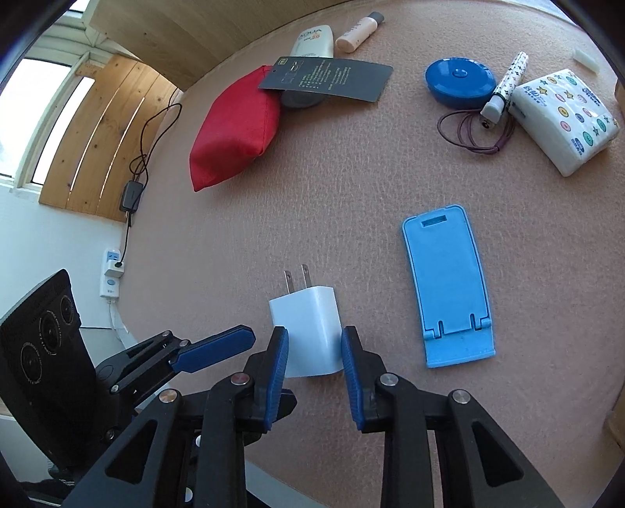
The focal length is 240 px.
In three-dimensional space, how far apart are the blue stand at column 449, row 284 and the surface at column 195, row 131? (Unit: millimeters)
403

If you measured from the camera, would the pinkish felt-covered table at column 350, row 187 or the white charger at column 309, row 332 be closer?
white charger

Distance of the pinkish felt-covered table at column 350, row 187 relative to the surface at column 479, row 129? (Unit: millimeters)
99

